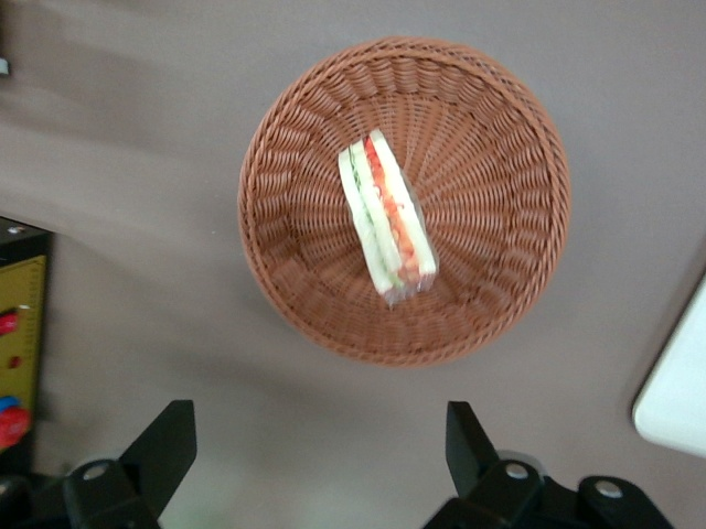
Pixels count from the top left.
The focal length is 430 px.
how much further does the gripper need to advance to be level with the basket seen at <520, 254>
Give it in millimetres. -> about 248 millimetres
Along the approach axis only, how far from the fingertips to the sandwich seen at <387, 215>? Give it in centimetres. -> about 19.0 centimetres
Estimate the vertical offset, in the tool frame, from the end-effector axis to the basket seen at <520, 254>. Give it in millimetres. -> up 27 millimetres
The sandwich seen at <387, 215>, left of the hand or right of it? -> right
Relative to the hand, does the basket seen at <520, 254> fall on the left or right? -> right
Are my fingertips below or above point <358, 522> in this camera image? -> above
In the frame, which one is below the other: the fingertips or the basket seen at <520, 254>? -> the fingertips
